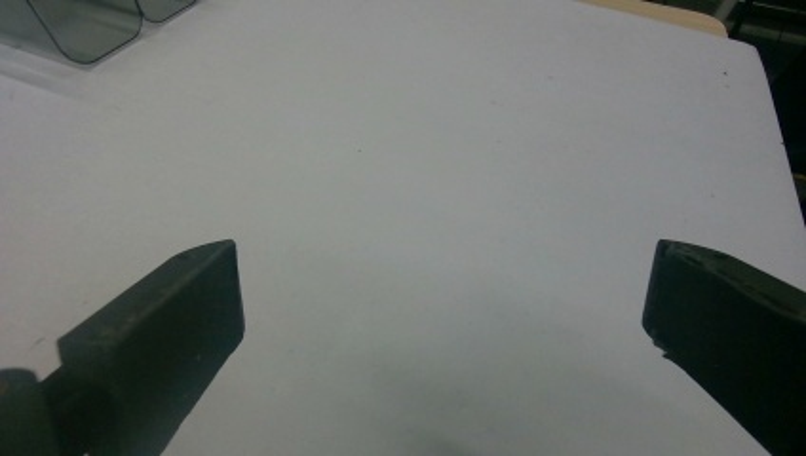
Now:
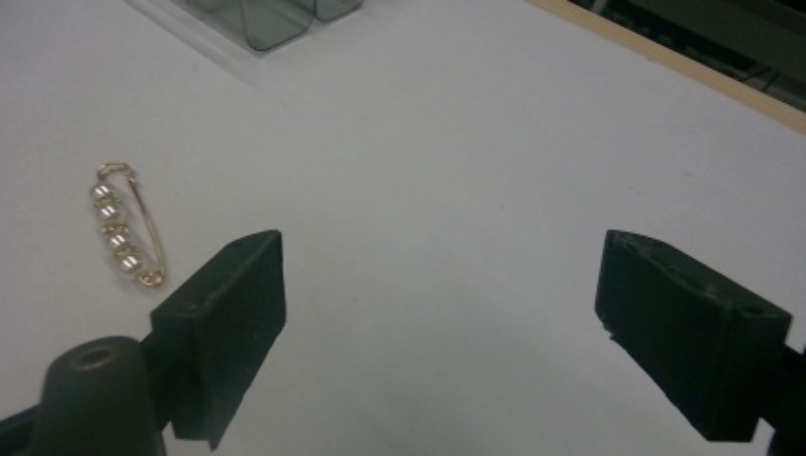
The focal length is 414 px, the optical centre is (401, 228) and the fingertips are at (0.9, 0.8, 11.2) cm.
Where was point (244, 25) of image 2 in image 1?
[54, 40]
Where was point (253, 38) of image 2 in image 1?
[74, 53]
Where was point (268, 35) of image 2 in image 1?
[92, 46]
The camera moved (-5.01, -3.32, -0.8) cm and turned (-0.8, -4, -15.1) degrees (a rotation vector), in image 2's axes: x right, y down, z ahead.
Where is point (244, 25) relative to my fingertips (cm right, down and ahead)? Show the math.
Match in image 1: (54, 40)
Lens distortion: small
Corrected for the turn = (54, 40) rotated by (0.8, 4, 15.1) degrees = (156, -35)
Shift in x = 156 - 244 = -88 px
Pixels from centre = 156 - 401 = -245 px
Depth = (focal length · move right - pixels from centre · move ahead) / shift = (414 · (-5.01) - (-245) · (-0.8)) / (-88) = (-2074.14 - 196) / (-88) = -2270.14 / (-88) = 25.8 cm
Right of the camera ≈ -9.9 cm
Down from the camera ≈ -12.8 cm
Offset = (right, down, depth) - fingertips = (-9.9, -12.8, 25.8) - (0.9, 0.8, 11.2) = (-10.8, -13.6, 14.6) cm
Between the fingers? no
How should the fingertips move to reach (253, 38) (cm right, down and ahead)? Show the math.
Match in image 1: (74, 53)
Lens distortion: small
Corrected for the turn = (74, 53) rotated by (0.8, 4, 15.1) degrees = (170, -18)
Shift in x = 170 - 253 = -83 px
Pixels from centre = 170 - 401 = -231 px
Depth = (focal length · move right - pixels from centre · move ahead) / shift = (414 · (-5.01) - (-231) · (-0.8)) / (-83) = (-2074.14 - 184.8) / (-83) = -2258.94 / (-83) = 27.2 cm
Right of the camera = (x - centre x) · depth / focal length = (253 - 401) · 27.2 / 414 = -9.7 cm
Down from the camera = (y - centre y) · depth / focal length = (38 - 228) · 27.2 / 414 = -12.5 cm
Offset = (right, down, depth) - fingertips = (-9.7, -12.5, 27.2) - (0.9, 0.8, 11.2) = (-10.6, -13.3, 16.0) cm
Between the fingers? no
